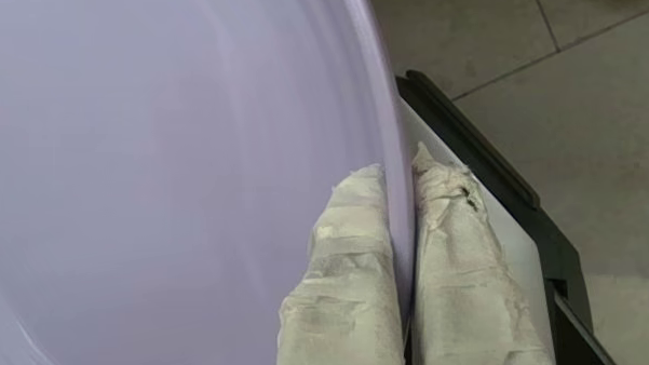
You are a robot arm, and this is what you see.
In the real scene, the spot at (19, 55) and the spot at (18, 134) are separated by 0.022 metres, point to point.
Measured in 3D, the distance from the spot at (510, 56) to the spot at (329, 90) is 0.544 metres.
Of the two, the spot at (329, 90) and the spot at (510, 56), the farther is the spot at (510, 56).
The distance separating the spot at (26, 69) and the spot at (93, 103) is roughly 0.023 metres.
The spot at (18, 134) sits 0.199 metres from the camera.
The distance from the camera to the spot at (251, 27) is 0.159 metres.
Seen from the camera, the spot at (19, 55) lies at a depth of 0.193 metres.
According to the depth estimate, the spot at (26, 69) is 0.193 metres from the camera.
